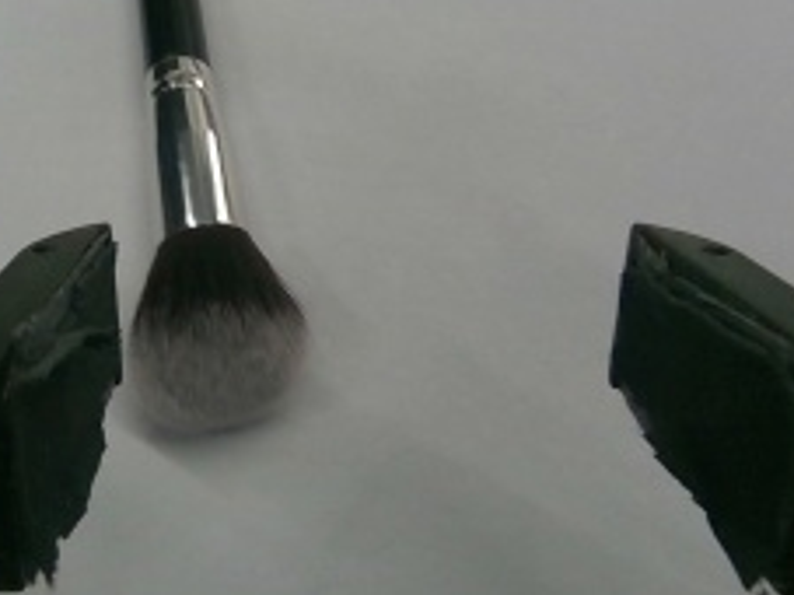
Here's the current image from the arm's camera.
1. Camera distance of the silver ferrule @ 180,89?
18.4 centimeters, roughly.
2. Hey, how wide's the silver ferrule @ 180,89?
1.5 centimeters
